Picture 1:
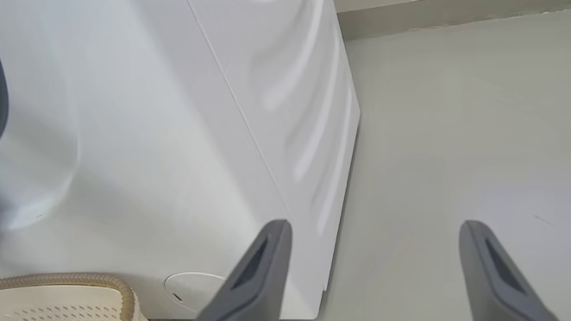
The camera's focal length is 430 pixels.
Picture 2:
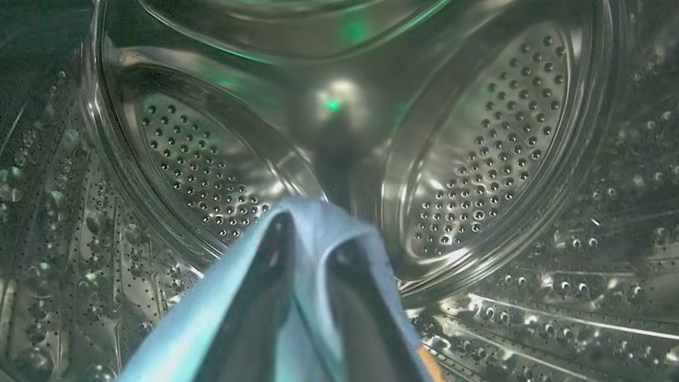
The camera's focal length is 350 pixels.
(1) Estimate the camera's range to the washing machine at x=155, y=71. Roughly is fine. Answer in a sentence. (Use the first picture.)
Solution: It's roughly 27 centimetres from the lens.
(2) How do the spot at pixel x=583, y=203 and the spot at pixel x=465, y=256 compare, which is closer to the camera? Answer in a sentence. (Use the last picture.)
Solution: The spot at pixel x=583, y=203 is in front.
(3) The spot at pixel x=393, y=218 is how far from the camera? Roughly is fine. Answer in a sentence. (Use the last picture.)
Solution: That's 35 centimetres.
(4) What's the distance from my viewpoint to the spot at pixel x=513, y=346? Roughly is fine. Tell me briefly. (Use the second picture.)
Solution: 30 centimetres.
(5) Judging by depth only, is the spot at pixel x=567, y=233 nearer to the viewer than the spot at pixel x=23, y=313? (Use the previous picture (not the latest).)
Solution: Yes.
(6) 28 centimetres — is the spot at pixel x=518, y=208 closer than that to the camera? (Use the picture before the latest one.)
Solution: No.
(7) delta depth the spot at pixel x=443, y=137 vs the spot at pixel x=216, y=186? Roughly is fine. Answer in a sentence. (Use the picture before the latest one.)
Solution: My estimate is 28 centimetres.
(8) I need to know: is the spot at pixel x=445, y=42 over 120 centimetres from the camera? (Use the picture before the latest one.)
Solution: No.
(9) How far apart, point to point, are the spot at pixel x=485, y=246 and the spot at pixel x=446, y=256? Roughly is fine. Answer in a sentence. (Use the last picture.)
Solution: It comes to 4 centimetres.
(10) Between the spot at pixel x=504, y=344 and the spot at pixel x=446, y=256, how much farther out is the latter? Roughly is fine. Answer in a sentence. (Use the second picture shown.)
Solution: Depth difference is 6 centimetres.
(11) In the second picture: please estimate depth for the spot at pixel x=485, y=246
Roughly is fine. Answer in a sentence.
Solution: The camera is 36 centimetres from the spot at pixel x=485, y=246.
